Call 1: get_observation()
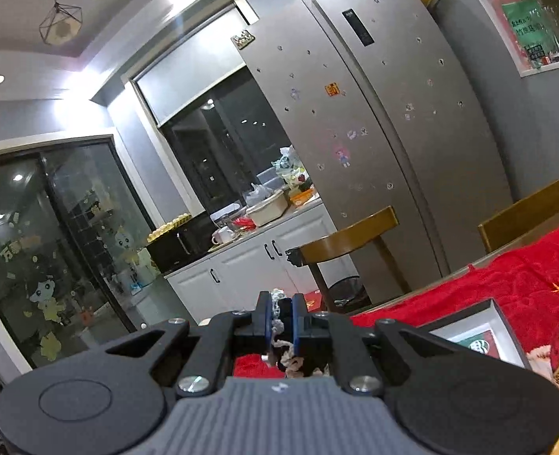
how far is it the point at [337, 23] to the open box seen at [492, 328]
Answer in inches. 52.3 in
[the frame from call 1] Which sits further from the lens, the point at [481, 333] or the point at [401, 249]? I'd go with the point at [401, 249].
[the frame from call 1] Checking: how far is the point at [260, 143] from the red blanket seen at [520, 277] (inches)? My estimate is 80.1 in.
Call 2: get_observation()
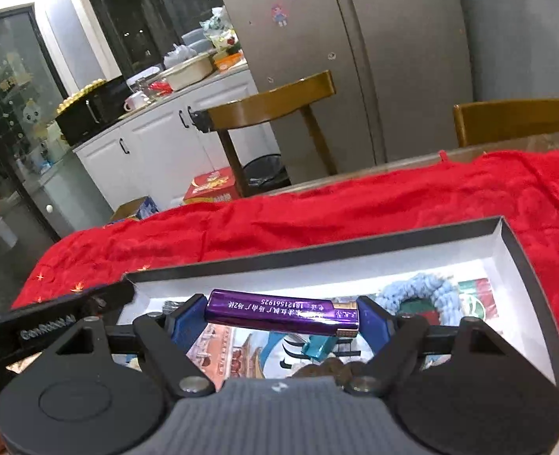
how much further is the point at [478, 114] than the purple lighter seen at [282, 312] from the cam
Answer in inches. Roughly 8.7 in.
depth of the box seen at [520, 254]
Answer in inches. Depth: 5.5 in.
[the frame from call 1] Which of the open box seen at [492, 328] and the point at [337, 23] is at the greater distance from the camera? The point at [337, 23], I'd say.
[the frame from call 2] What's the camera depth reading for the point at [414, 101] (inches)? Looks like 40.9 in.
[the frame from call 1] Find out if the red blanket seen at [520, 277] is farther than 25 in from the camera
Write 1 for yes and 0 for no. 0
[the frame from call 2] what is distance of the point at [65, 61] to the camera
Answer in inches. About 58.9 in from the camera.
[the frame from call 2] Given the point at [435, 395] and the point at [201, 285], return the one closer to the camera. The point at [435, 395].
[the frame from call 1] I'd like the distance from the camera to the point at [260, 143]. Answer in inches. Estimated at 85.4 in.
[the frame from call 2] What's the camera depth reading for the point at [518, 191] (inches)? Roughly 8.3 in from the viewpoint.
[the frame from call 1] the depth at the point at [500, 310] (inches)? About 11.0 in from the camera.
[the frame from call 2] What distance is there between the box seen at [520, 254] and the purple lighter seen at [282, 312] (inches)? Straight line: 6.0 in.
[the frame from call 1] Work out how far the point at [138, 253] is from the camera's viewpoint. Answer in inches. The camera is 85.8 in from the point at [138, 253].
